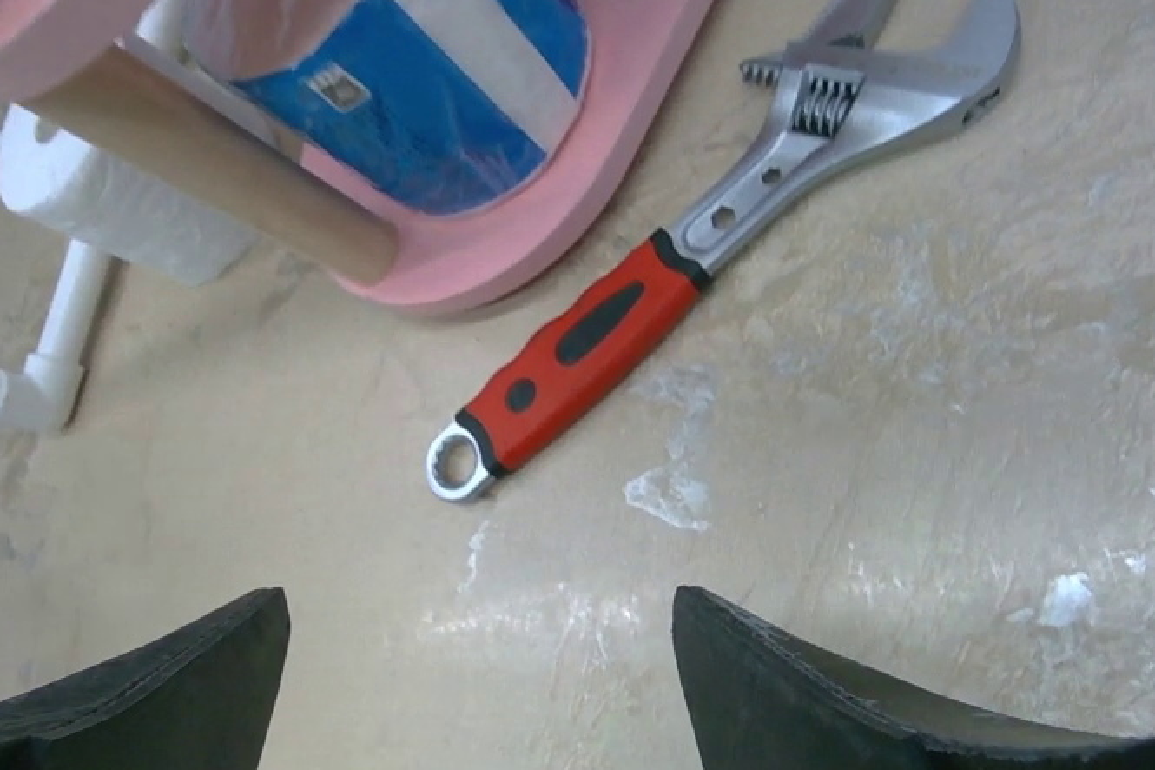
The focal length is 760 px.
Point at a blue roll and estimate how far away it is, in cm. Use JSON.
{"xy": [448, 86], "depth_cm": 23.8}
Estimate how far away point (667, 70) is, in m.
0.280
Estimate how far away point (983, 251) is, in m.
0.227
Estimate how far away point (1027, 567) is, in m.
0.203
